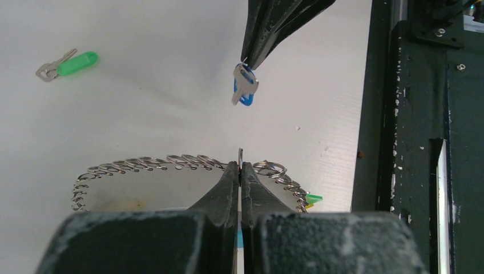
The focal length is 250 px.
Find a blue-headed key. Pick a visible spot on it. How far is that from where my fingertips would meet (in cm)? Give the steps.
Where the fingertips would meet: at (240, 167), depth ≈ 14.9 cm
Blue-headed key: at (245, 85), depth ≈ 19.6 cm
Forward = object depth − fingertip depth = 19.6 − 14.9 = 4.7 cm
Right of the fingertips ≈ 0.3 cm
Down from the fingertips ≈ -6.0 cm
Total distance = √(forward² + right² + down²) = √(4.7² + 0.3² + (-6.0)²) = 7.6 cm
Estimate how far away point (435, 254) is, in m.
0.241
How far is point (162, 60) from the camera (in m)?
0.306
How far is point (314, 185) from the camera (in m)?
0.260
